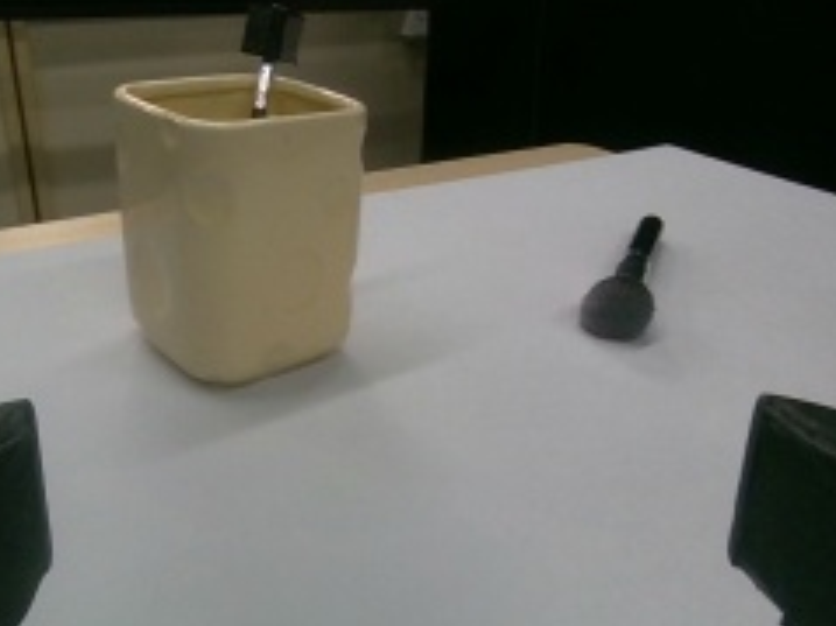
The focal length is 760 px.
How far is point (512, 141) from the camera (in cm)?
155.8
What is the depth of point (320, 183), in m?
0.29
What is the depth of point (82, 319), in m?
0.36
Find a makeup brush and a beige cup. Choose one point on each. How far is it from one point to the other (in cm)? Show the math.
Makeup brush: pixel (617, 302), depth ≈ 36.2 cm
Beige cup: pixel (239, 183), depth ≈ 26.7 cm
Offset in the image plane ≈ 17.4 cm
Depth offset = 36.2 − 26.7 = 9.5 cm
Total distance = √(offset in the image plane² + depth offset²) = √(17.4² + 9.5²) = 19.8 cm
